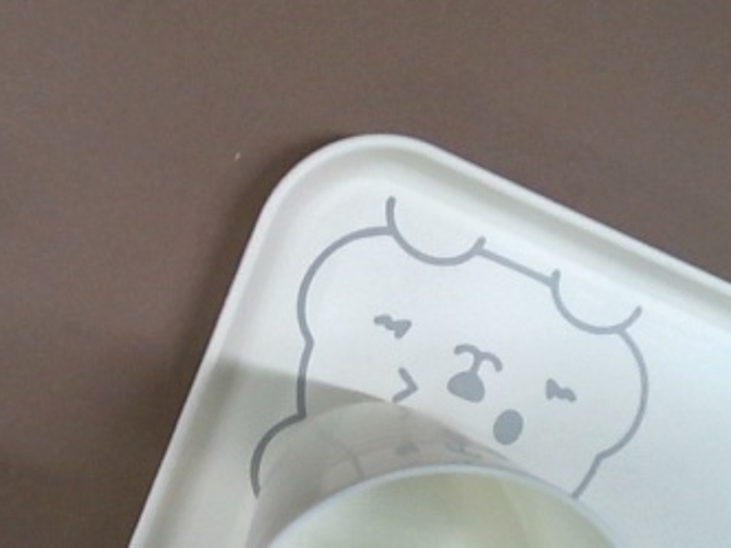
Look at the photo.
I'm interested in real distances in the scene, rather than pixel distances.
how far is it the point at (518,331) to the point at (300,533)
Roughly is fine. The distance is about 8 cm.
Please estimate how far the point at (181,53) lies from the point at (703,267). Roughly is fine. Straight line: 15 cm.
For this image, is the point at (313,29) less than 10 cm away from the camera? No.
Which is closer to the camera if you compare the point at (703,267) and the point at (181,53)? The closer one is the point at (181,53).
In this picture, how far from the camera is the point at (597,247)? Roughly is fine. 24 cm from the camera.
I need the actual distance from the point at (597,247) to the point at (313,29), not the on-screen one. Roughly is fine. My estimate is 9 cm.
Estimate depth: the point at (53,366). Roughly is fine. Around 21 cm.
